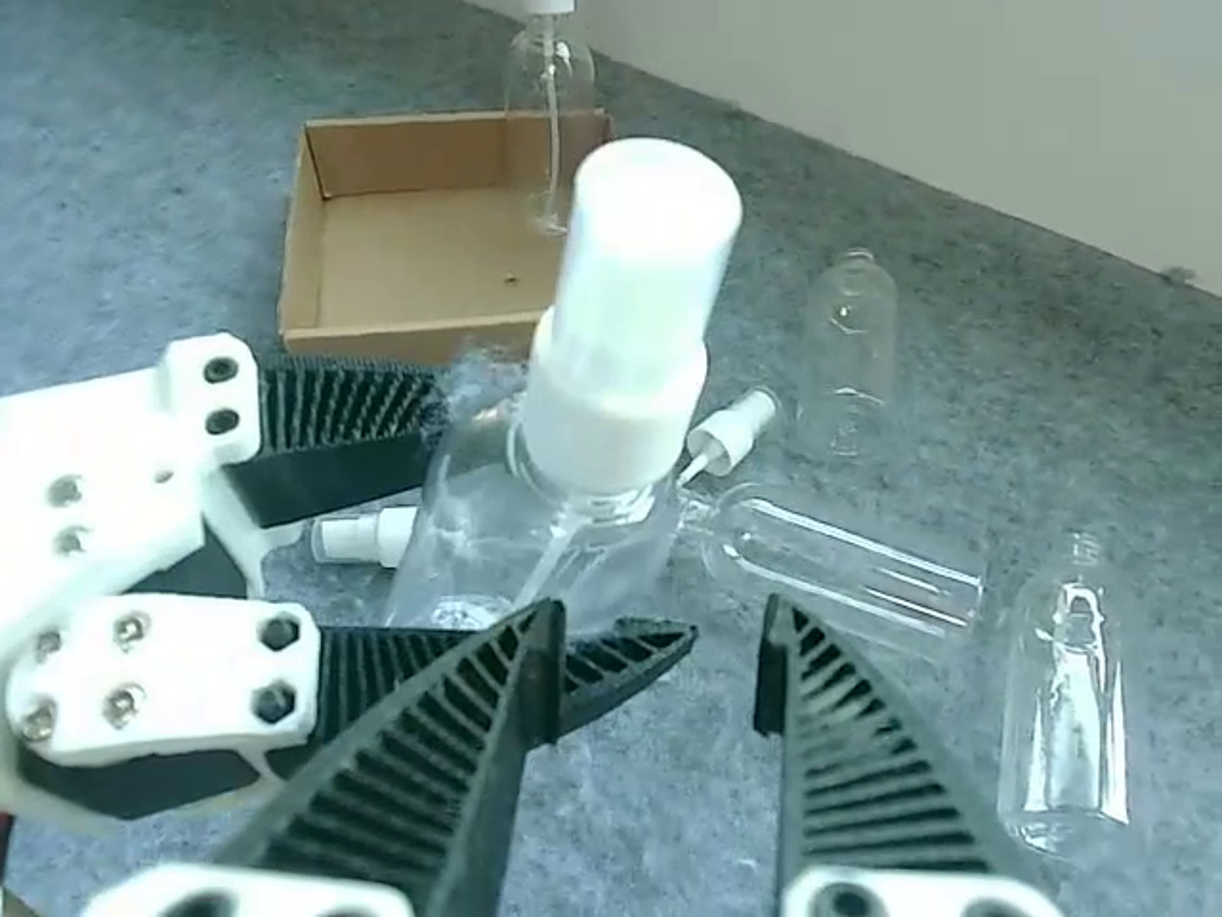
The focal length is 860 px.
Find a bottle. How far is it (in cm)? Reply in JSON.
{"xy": [548, 71], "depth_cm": 37.5}
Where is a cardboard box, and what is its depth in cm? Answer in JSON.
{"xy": [417, 262], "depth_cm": 42.0}
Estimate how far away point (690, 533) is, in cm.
33.7
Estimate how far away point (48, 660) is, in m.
0.11
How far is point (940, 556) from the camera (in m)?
0.34
